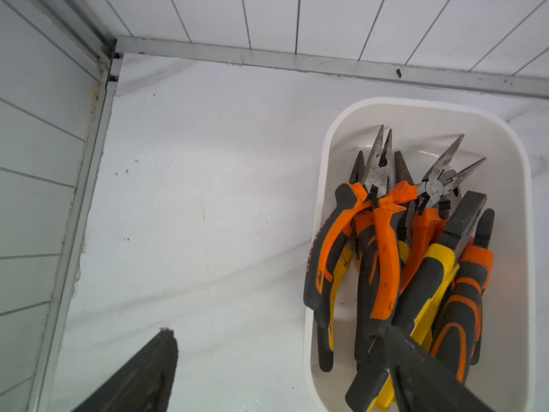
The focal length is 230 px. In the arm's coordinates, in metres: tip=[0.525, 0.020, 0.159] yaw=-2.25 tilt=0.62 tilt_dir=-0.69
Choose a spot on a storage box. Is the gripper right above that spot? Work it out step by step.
Storage box: at (432, 104)
Spot straight below the gripper: (272, 282)
Offset right in the image ≈ 0.135 m
Offset up in the image ≈ 0.144 m
Image right, in the arm's axes = (cos(yaw), sin(yaw)) = (cos(-2.25), sin(-2.25)) = (-0.628, -0.778)
Image up, in the arm's axes = (-sin(yaw), cos(yaw)) = (0.778, -0.628)
Move = offset right · image right + offset up · image up = 0.135 · (-0.628, -0.778) + 0.144 · (0.778, -0.628) = (0.027, -0.195) m
Target = tip + move = (0.525, 0.020) + (0.027, -0.195) = (0.552, -0.175) m
Distance to move = √(0.027² + (-0.195)²) = 0.197 m
Lined up (within 0.02 m)? 0.197 ≥ 0.02, so no
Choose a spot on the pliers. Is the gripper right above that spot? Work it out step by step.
Pliers: at (382, 249)
Spot straight below the gripper: (272, 282)
Offset right in the image ≈ 0.082 m
Offset up in the image ≈ 0.031 m
Image right, in the arm's axes = (cos(yaw), sin(yaw)) = (cos(-2.25), sin(-2.25)) = (-0.628, -0.778)
Image up, in the arm's axes = (-sin(yaw), cos(yaw)) = (0.778, -0.628)
Move = offset right · image right + offset up · image up = 0.082 · (-0.628, -0.778) + 0.031 · (0.778, -0.628) = (-0.027, -0.083) m
Target = tip + move = (0.525, 0.020) + (-0.027, -0.083) = (0.498, -0.063) m
Distance to move = √((-0.027)² + (-0.083)²) = 0.087 m
Lined up (within 0.02 m)? 0.087 ≥ 0.02, so no
